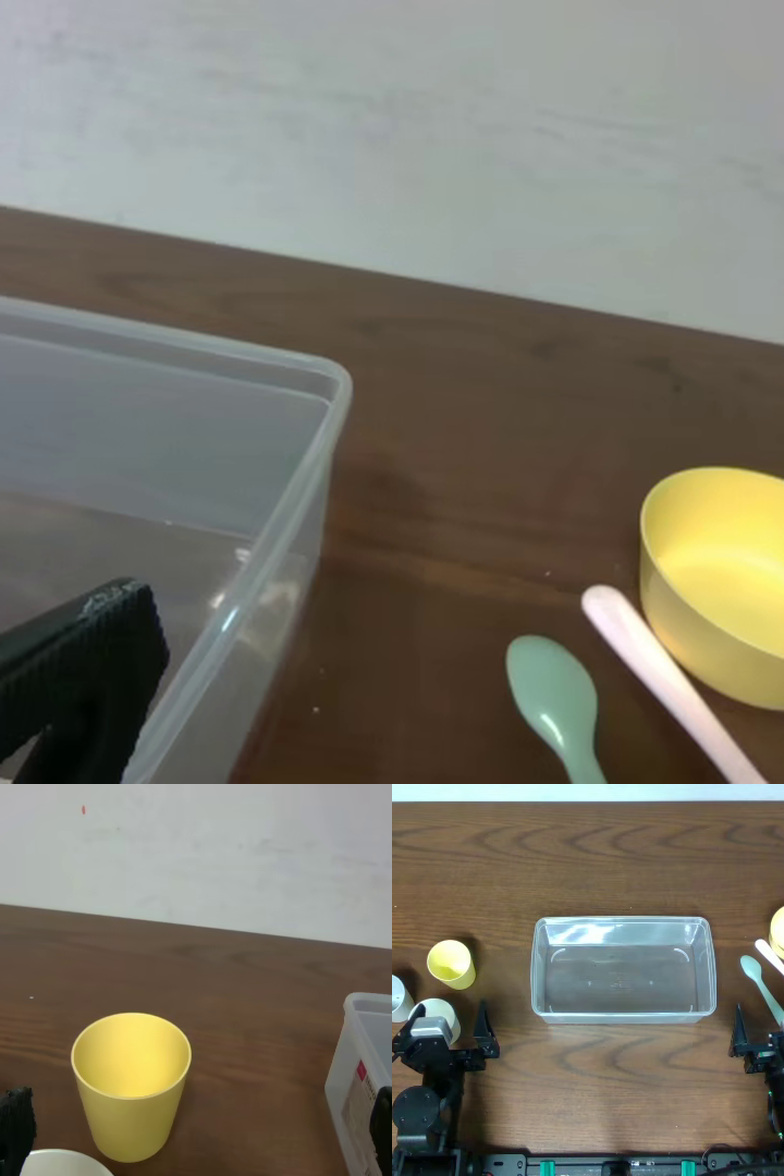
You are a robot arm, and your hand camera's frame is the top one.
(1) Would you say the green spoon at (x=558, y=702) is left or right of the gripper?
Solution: right
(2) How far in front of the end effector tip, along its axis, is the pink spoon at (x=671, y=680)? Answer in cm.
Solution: 14.0 centimeters
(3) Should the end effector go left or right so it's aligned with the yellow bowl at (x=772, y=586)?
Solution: right
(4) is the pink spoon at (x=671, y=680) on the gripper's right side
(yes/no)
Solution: yes
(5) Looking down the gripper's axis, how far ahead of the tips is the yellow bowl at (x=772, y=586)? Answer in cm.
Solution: 20.5 centimeters
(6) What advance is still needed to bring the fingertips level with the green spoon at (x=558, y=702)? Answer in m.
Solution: 0.127 meters
